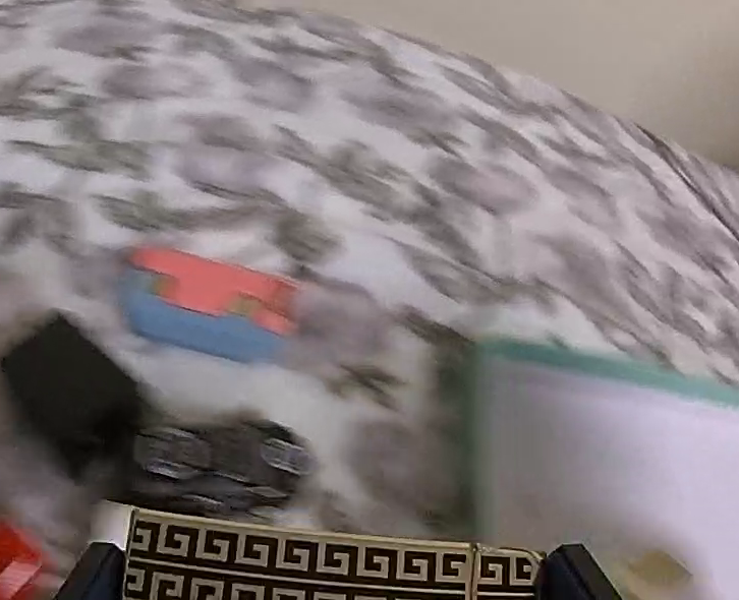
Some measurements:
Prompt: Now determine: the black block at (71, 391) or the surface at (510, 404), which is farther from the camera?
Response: surface at (510, 404)

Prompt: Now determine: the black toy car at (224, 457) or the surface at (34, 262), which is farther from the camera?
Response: surface at (34, 262)

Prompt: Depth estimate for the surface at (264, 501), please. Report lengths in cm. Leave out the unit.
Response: 21.4

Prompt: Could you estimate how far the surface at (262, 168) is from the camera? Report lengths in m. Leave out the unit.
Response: 0.330

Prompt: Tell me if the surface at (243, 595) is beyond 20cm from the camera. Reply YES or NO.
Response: NO.

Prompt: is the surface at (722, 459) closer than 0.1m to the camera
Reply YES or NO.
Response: NO.

